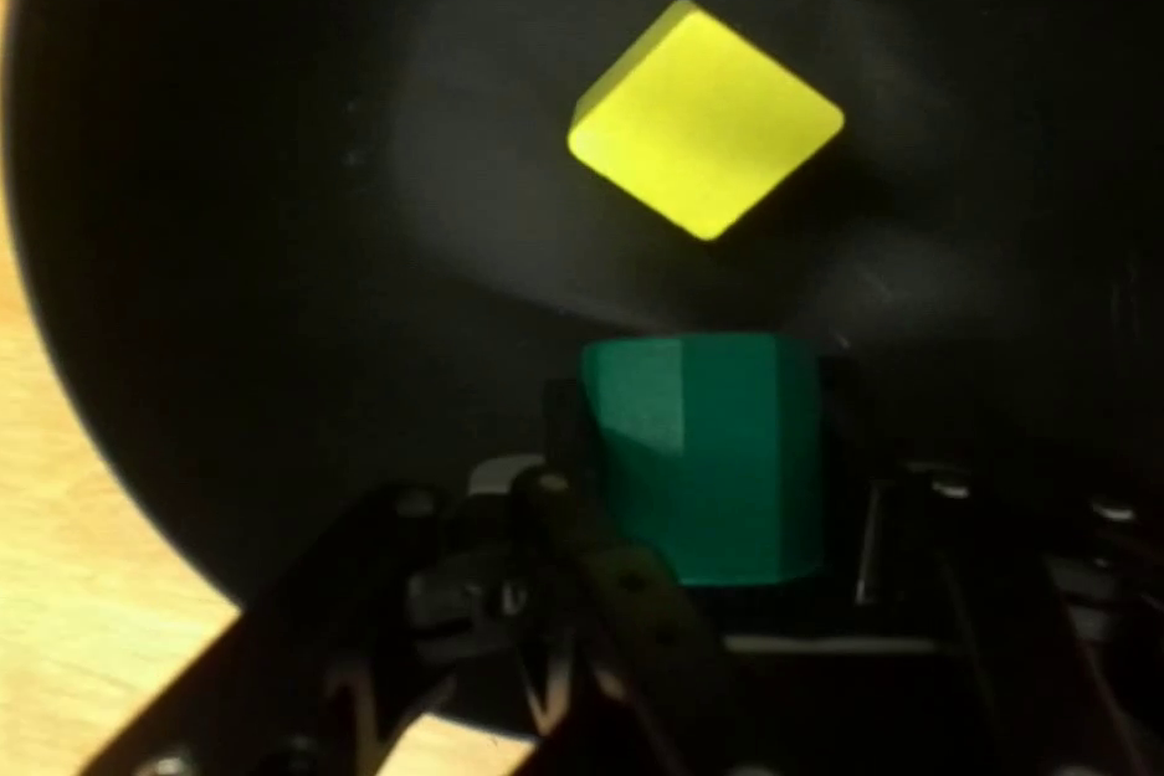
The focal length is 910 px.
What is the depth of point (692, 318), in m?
0.188
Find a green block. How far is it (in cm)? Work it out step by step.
Position in the image: (716, 453)
Edge pixels: (700, 334), (705, 586)
Size in the image = sqrt((705 - 700)^2 + (586 - 334)^2) = 252 px
True size ≈ 3.7 cm
Depth = focal length * true size / size in the image = 910 * 3.7 / 252 = 13.4 cm
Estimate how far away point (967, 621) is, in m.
0.091
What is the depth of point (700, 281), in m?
0.185
